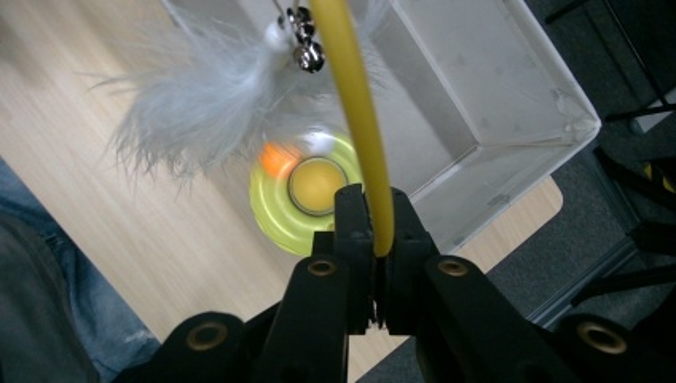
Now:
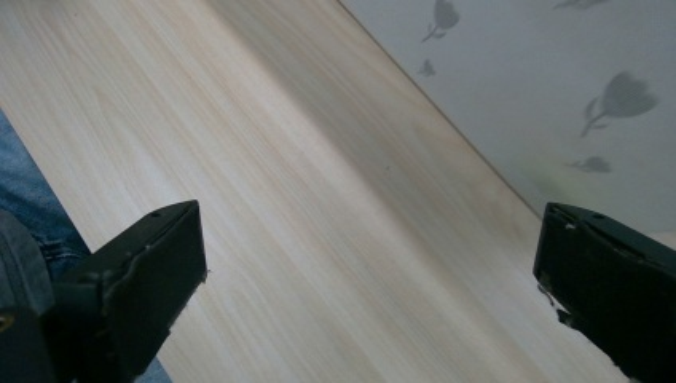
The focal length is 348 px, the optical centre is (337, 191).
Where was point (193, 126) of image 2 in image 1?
[136, 177]
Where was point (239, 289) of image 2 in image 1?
[169, 269]
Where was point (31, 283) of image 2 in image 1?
[46, 263]
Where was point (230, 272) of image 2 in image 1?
[163, 260]
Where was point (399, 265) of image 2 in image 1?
[252, 258]
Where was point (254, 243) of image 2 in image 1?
[176, 246]
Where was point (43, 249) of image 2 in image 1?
[47, 242]
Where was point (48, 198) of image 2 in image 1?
[35, 203]
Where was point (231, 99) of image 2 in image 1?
[159, 161]
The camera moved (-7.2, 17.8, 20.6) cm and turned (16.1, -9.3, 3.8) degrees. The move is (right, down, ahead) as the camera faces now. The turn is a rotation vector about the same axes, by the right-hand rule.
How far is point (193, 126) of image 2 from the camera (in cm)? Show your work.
In image 1: (136, 177)
Lens distortion: small
With the camera's turn undone = (136, 177) rotated by (-16.1, 9.3, -3.8) degrees = (203, 285)
Parallax in y = 285 − 126 = 159 px
Pixels from centre = 285 − 191 = 94 px
Depth = (focal length × move down − pixels from centre × move ahead) / parallax = (348 × 17.8 − 94 × 20.6) / 159 = (6194.4 − 1936.4) / 159 = 4258 / 159 = 26.8 cm
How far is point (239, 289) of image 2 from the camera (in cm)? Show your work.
In image 1: (169, 269)
Lens distortion: small
With the camera's turn undone = (169, 269) rotated by (-16.1, 9.3, -3.8) degrees = (229, 383)
Parallax in y = 383 − 289 = 94 px
Pixels from centre = 383 − 191 = 192 px
Depth = (focal length × move down − pixels from centre × move ahead) / parallax = (348 × 17.8 − 192 × 20.6) / 94 = (6194.4 − 3955.2) / 94 = 2239.2 / 94 = 23.8 cm
